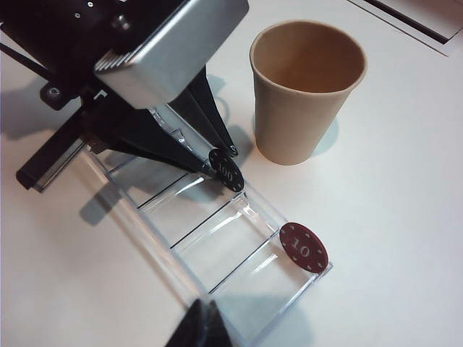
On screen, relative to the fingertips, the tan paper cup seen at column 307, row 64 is higher.
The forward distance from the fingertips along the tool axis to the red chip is 100 millimetres.
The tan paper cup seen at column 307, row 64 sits 212 millimetres from the gripper's fingertips.
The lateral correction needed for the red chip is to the right.
